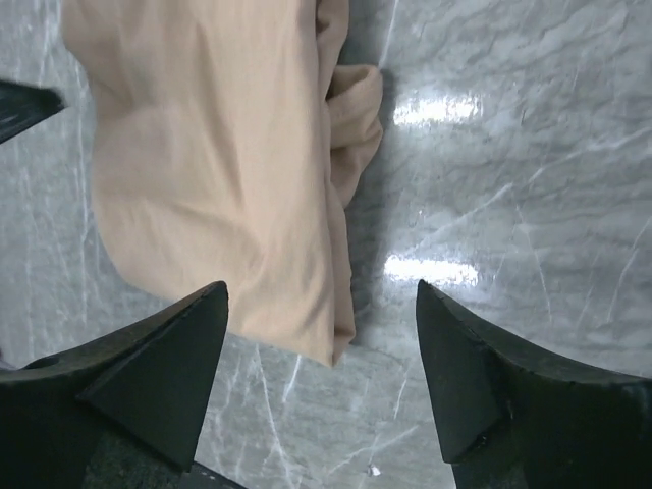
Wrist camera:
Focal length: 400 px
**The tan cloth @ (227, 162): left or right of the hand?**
left

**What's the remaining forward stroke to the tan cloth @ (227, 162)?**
0.117 meters

